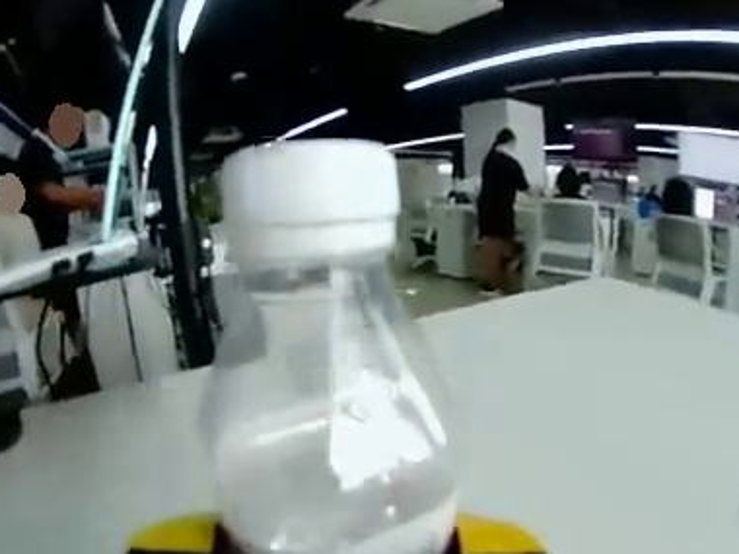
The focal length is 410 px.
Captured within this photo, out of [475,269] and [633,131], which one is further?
[475,269]

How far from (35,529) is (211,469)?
13.2cm

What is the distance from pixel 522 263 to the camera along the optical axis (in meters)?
3.122

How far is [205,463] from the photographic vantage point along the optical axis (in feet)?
0.784

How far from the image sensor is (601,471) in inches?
8.43

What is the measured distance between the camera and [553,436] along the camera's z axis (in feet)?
0.855

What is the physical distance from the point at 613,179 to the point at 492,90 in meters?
3.023

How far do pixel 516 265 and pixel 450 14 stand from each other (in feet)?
7.001

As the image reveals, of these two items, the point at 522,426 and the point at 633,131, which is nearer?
the point at 522,426

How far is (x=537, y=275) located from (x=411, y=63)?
3.461 metres

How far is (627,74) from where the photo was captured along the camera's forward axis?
3.755 m

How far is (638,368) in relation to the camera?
362 millimetres

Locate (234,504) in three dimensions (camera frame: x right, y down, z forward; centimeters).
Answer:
(-2.6, 4.3, 6.7)

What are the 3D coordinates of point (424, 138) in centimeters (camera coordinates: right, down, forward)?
(80.4, -197.9, 555.7)

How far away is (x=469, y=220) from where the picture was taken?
3.777 meters

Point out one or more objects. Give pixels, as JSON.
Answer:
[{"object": "clear bottle", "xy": [327, 457]}]

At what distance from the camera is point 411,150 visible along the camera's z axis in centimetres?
557.4
